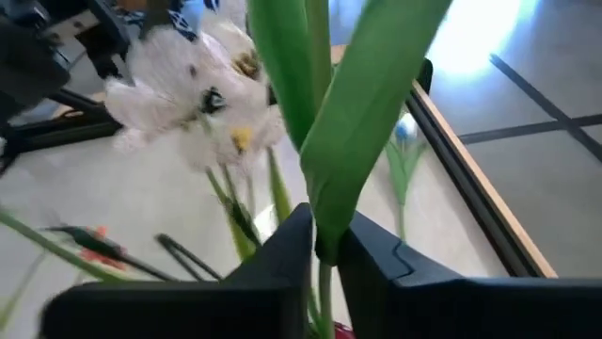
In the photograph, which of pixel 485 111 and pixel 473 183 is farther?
pixel 485 111

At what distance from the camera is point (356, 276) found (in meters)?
0.080

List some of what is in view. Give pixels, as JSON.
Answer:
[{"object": "green stem", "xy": [320, 47]}]

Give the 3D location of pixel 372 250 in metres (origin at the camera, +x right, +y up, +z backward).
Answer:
(0.017, -0.019, -0.071)

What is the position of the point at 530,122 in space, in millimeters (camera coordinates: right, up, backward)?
(1192, 224, -1558)

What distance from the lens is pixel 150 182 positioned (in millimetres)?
474

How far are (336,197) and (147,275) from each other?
35.7cm

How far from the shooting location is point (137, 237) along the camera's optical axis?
0.402 metres

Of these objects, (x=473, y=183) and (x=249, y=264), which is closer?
(x=249, y=264)

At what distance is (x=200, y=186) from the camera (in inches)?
17.72

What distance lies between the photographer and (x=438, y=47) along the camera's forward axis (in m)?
2.218

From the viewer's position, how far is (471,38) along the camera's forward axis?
2.235m

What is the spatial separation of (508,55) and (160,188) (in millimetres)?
2358

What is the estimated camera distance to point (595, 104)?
1574 mm

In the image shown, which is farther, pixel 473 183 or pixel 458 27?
pixel 458 27

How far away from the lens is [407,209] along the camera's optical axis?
368 mm

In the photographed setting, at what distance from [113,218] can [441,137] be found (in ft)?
1.569

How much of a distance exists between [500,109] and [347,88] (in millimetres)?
1949
